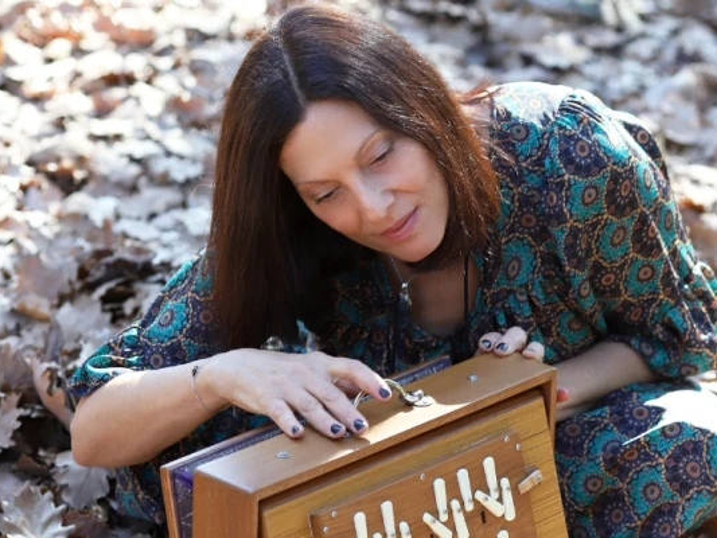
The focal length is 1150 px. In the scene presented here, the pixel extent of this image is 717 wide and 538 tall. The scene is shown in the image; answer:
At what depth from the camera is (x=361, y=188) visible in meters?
1.95

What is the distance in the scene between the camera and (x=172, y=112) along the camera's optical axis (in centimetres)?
378

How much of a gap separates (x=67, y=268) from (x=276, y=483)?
5.16ft

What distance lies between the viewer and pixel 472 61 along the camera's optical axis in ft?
14.7

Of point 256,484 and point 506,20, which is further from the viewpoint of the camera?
point 506,20

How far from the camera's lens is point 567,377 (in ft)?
7.48

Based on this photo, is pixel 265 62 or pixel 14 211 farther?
pixel 14 211

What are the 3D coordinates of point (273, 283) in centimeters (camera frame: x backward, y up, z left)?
(-216, -3, 16)

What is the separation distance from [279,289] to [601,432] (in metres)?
0.68

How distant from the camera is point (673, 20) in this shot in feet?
16.1

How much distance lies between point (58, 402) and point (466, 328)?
942 millimetres

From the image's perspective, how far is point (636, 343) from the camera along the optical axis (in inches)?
92.6

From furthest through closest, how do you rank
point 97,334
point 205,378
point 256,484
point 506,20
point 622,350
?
point 506,20 → point 97,334 → point 622,350 → point 205,378 → point 256,484

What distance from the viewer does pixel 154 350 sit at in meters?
2.19

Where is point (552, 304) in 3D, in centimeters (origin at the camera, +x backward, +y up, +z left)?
(-229, -7, -39)

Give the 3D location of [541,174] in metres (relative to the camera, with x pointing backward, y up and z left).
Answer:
(-2.20, 0.18, -0.35)

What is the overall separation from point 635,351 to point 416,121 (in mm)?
739

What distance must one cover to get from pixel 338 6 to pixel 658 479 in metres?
1.06

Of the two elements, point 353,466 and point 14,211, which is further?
point 14,211

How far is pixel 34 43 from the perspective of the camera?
4.00 meters

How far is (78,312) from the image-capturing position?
286 centimetres

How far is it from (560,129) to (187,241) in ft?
4.36

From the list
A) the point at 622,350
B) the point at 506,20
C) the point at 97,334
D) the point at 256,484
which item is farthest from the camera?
the point at 506,20
